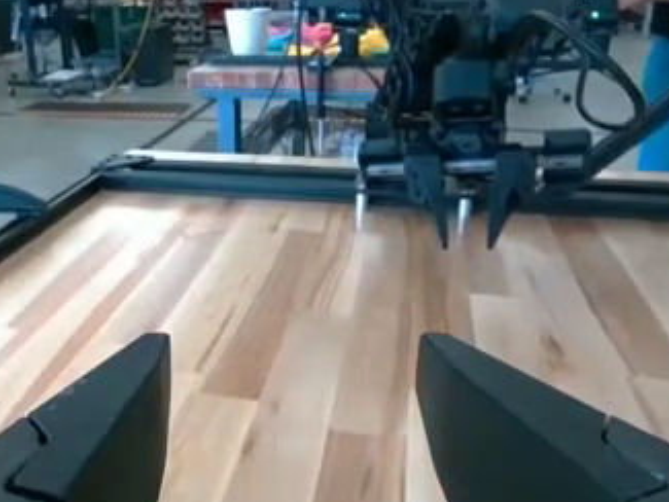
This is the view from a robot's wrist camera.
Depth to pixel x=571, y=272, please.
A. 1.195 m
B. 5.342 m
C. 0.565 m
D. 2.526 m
C
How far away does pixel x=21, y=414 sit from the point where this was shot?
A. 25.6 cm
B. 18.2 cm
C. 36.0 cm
C
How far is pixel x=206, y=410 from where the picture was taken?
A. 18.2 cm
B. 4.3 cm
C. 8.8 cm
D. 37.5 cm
D
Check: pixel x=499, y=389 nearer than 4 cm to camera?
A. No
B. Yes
A
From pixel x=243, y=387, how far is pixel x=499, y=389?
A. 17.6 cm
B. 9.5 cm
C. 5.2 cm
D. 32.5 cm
D
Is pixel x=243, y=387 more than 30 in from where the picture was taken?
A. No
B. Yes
A
